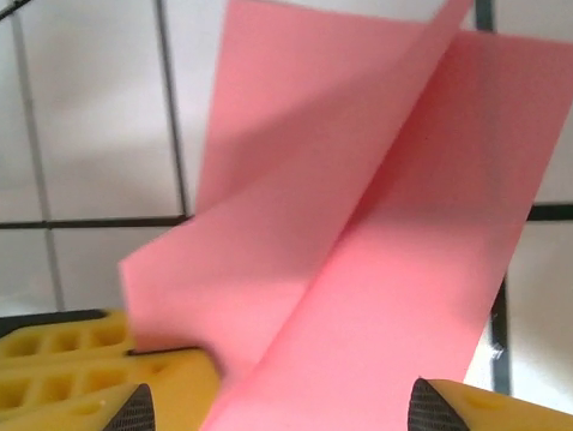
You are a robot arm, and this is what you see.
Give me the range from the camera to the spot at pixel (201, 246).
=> 12.0 cm or so.
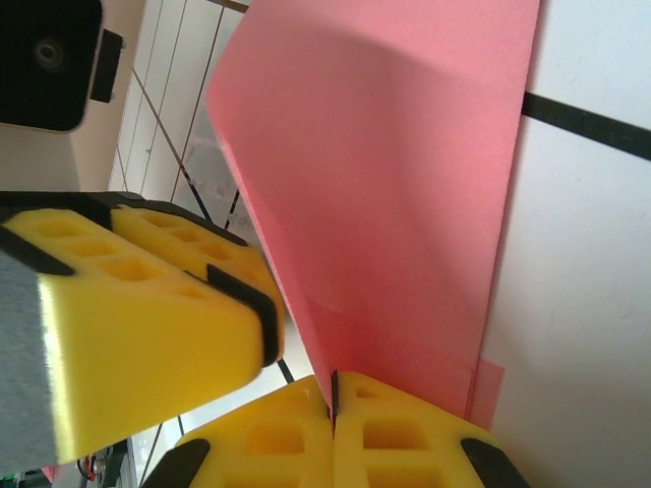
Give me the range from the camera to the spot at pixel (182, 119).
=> 27.3 cm or so.
